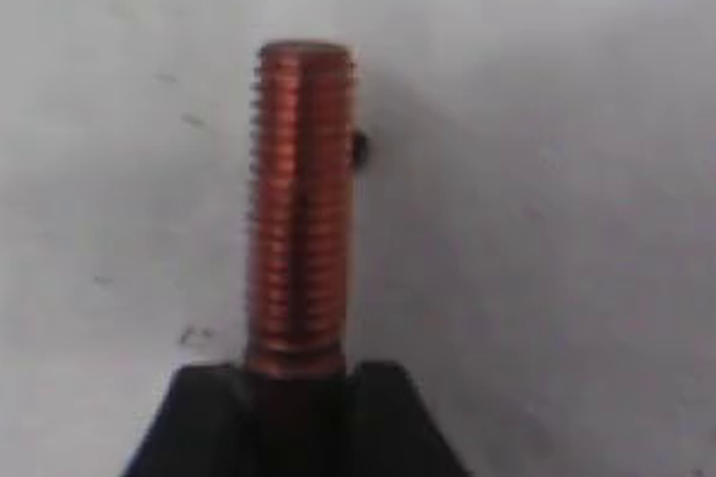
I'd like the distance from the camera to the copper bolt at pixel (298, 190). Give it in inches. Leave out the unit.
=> 3.9
